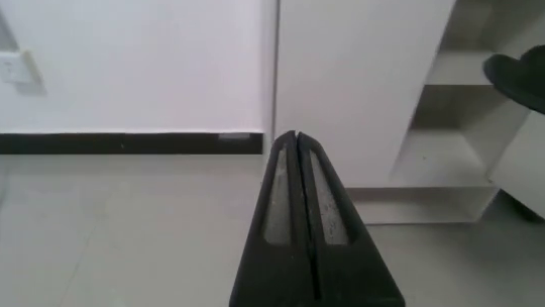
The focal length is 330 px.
- Along the viewing direction, how far away is pixel 320,44?
- approx. 418 millimeters
- How far is pixel 17,236 from where the picture was taken?
- approx. 624 millimeters
- What depth would a depth sensor at the camera report for pixel 135,222?
- approx. 651 millimeters
- Camera-to-pixel 500,280 range?
- approx. 610 millimeters
